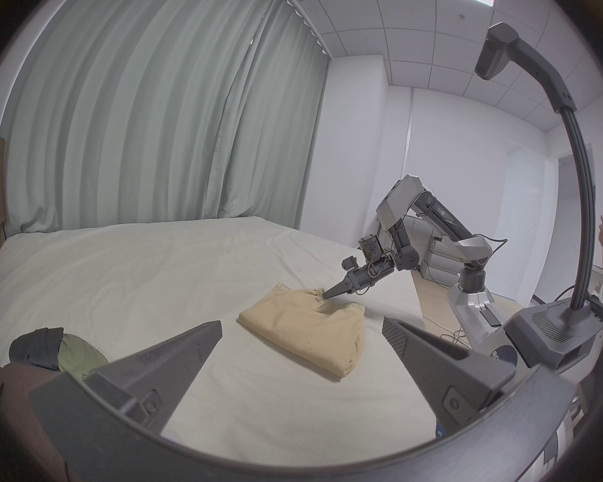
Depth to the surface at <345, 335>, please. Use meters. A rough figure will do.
0.33 meters
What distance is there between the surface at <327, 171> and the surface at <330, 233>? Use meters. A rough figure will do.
0.81 meters
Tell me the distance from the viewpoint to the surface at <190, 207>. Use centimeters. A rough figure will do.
115 centimeters
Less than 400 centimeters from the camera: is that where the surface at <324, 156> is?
Yes
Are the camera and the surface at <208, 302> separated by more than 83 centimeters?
No
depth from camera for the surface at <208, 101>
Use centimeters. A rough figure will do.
91 centimeters
